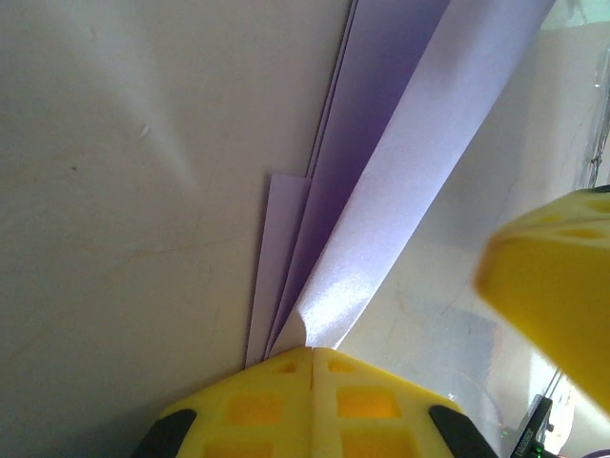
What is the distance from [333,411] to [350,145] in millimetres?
59

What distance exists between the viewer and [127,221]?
58 millimetres

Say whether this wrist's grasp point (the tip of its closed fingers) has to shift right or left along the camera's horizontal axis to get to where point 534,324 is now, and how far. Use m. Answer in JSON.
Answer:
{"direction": "right", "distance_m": 0.040}

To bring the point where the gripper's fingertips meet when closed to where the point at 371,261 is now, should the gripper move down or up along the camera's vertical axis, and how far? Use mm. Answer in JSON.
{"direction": "up", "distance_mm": 25}

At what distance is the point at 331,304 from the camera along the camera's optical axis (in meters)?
0.096

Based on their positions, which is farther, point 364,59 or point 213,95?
point 364,59

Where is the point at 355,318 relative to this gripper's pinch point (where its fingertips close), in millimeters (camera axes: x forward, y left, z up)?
(12, -12, 10)

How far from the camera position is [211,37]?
6.2 centimetres

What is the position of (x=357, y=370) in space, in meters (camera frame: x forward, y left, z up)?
(0.077, -0.011, -0.029)

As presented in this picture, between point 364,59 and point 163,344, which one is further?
point 364,59

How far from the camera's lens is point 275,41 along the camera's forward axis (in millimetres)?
72

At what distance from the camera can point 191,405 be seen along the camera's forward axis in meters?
0.065

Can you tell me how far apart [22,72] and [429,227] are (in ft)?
0.396

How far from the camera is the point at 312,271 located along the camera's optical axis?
89mm

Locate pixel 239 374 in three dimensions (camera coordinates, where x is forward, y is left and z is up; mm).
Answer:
(77, 14, -30)

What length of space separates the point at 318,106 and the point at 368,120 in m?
0.017

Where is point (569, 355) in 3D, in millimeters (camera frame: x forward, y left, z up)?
(63, -45, -21)

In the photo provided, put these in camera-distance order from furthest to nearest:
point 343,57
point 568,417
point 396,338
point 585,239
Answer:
1. point 568,417
2. point 396,338
3. point 343,57
4. point 585,239

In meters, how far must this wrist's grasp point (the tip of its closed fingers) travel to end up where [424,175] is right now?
0.070

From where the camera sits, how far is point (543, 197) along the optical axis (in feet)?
0.827

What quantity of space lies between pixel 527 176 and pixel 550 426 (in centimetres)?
44.0

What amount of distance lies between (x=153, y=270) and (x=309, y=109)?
0.046 meters

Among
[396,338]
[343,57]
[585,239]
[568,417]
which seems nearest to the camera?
[585,239]

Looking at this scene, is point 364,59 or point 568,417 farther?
point 568,417

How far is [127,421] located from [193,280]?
2.7 centimetres

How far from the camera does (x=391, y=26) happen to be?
95mm

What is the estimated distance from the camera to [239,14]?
2.57 inches
